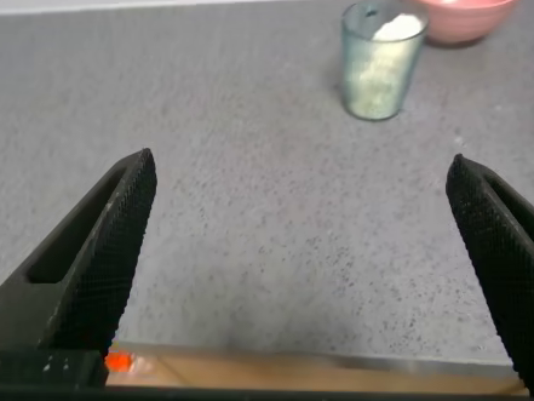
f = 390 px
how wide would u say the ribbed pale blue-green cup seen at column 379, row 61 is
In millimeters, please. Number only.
74
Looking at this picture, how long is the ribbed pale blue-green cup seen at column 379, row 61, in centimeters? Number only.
12.6
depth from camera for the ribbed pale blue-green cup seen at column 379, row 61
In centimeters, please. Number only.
39.0
